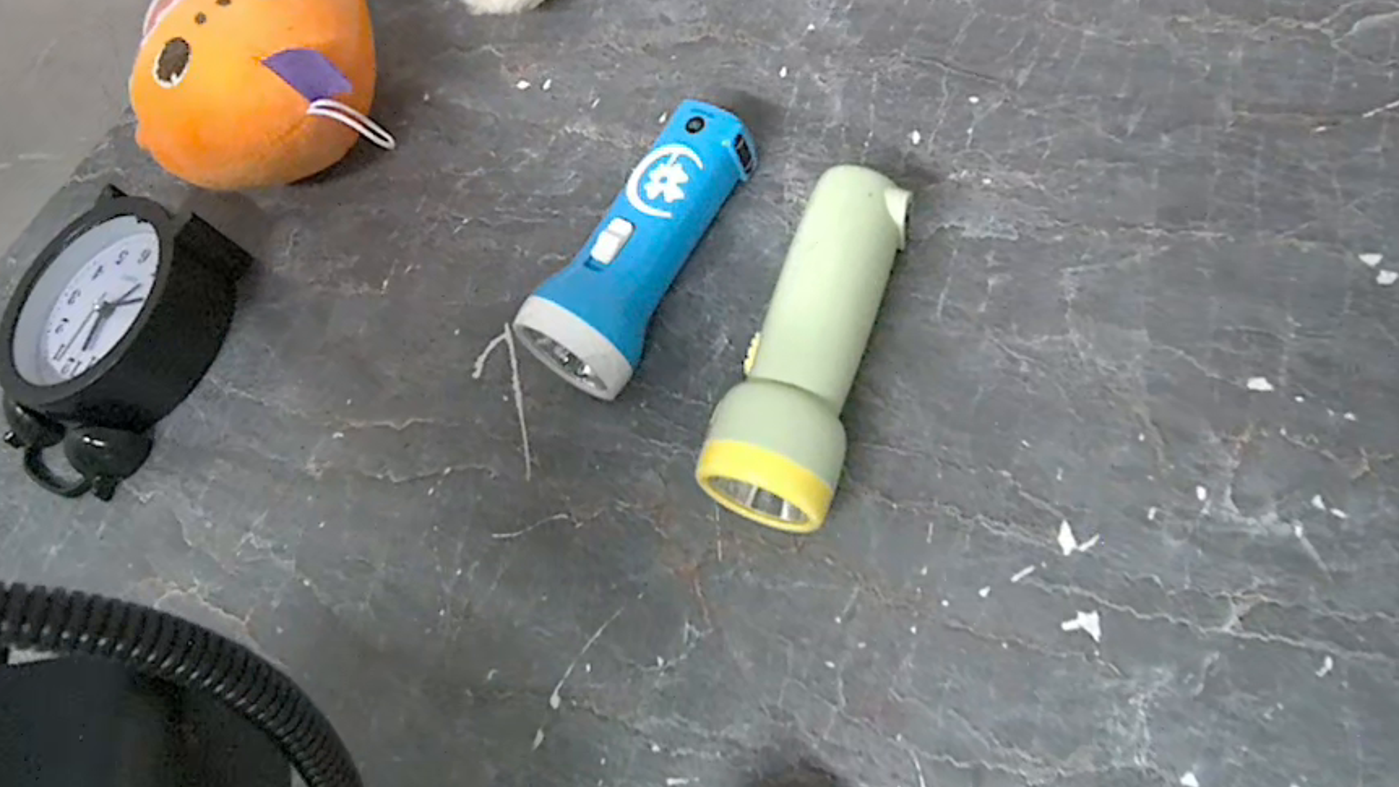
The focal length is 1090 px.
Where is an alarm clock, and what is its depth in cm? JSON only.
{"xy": [120, 312], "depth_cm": 51.1}
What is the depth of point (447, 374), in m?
0.462
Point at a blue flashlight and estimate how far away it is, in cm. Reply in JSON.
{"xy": [586, 320], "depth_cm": 39.5}
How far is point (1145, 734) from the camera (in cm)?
30.7
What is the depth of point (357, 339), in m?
0.491
